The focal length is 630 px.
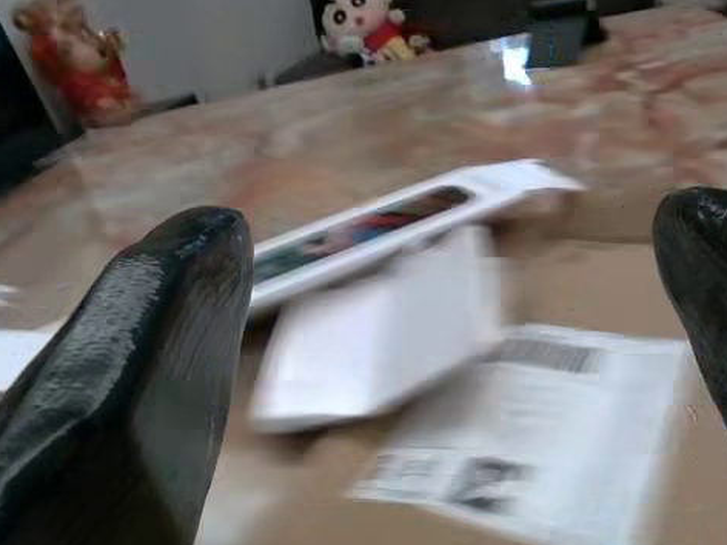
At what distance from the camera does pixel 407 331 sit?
0.257m

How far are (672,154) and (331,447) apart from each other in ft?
0.998

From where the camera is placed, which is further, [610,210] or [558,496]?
[610,210]

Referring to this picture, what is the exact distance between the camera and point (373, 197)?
1.526 ft

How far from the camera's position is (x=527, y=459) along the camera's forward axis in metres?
0.195

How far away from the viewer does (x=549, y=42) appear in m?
0.679

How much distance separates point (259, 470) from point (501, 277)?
5.70 inches

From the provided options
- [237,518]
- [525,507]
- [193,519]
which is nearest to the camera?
[193,519]

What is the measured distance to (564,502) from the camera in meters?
0.177

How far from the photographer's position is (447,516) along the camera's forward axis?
184 millimetres

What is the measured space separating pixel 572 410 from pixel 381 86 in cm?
64.7

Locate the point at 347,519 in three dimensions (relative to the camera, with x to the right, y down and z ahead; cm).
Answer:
(-0.5, 7.7, 19.5)

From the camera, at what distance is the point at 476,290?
0.811ft

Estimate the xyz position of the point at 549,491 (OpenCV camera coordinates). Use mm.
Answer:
(55, 65, 181)

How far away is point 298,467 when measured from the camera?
0.752ft

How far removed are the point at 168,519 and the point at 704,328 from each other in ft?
0.236

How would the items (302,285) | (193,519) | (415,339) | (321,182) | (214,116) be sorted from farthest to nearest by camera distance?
(214,116)
(321,182)
(302,285)
(415,339)
(193,519)

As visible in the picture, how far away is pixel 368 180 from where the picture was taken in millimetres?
499

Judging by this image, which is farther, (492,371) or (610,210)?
(610,210)

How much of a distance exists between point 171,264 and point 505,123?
19.77 inches

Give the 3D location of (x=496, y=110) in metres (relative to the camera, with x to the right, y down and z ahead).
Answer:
(0.124, -0.152, 0.579)

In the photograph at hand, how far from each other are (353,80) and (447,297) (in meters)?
0.669
